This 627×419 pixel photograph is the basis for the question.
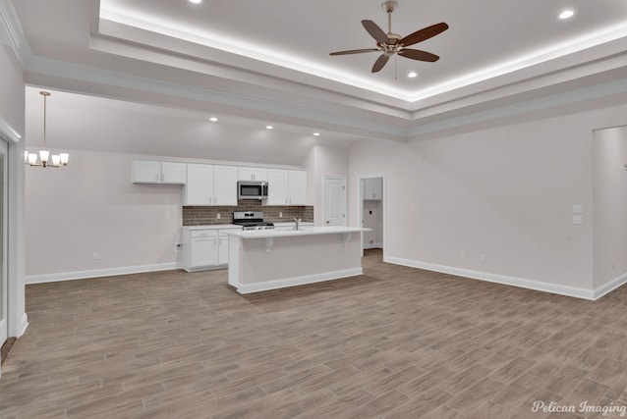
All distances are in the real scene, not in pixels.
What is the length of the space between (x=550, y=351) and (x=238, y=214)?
624 centimetres

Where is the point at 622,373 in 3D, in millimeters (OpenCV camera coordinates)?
(2467, 1310, 2722)

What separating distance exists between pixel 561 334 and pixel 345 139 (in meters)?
6.11

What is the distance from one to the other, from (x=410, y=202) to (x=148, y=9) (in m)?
5.73

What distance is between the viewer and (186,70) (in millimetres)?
3979

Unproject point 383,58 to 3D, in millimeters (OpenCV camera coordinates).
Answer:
(712, -1531, 3447)

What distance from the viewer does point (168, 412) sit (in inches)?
87.4

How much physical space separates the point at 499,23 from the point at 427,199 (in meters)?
3.80

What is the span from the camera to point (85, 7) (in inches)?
108

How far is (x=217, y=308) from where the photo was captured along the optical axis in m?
4.43

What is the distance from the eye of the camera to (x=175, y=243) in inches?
280

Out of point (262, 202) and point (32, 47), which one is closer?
point (32, 47)

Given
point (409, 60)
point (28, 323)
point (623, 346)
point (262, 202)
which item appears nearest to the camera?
point (623, 346)

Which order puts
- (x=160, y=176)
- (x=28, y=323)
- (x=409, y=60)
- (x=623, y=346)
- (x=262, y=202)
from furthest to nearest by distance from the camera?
(x=262, y=202) → (x=160, y=176) → (x=409, y=60) → (x=28, y=323) → (x=623, y=346)

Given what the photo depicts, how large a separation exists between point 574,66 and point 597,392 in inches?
148

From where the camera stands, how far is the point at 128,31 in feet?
11.6

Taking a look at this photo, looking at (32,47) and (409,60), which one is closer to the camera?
(32,47)

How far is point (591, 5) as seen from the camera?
3.32 metres

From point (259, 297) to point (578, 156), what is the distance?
497cm

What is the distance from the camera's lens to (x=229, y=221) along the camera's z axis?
7856 mm

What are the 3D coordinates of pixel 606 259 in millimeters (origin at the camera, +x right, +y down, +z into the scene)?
(4458, 762, 5180)

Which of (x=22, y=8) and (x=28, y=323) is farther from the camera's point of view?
(x=28, y=323)

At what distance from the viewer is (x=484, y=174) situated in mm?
6002
